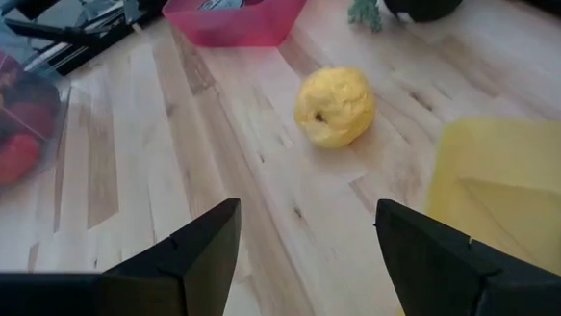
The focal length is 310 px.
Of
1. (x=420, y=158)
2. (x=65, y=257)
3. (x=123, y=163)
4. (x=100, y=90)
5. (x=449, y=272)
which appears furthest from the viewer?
(x=100, y=90)

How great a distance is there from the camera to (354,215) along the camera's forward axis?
0.865ft

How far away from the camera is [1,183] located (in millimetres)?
455

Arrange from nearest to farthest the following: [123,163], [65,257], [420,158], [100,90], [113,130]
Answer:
[420,158] < [65,257] < [123,163] < [113,130] < [100,90]

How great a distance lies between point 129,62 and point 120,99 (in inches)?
3.73

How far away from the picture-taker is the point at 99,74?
0.566m

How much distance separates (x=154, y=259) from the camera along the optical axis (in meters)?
0.064

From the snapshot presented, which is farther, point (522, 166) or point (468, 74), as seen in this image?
point (468, 74)

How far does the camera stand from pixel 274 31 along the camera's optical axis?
401 millimetres

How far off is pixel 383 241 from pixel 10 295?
91 mm

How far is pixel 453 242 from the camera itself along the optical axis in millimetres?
73

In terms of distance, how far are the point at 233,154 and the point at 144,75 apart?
266 millimetres

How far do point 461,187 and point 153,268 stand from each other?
24.9cm

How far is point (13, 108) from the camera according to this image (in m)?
0.428

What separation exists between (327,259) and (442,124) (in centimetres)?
15.6

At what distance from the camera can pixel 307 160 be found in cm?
30.9

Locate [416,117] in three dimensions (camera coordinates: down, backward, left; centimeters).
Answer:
(-3.8, -29.1, -12.6)

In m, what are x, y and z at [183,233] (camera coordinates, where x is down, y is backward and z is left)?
(0.019, -0.077, 0.024)

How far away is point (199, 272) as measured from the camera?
2.67 inches

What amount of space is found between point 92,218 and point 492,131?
0.413 metres

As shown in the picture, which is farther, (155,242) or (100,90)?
(100,90)

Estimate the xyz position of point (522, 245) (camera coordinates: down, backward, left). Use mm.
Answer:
(59, -211, -165)

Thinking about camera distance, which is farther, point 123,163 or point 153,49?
point 153,49
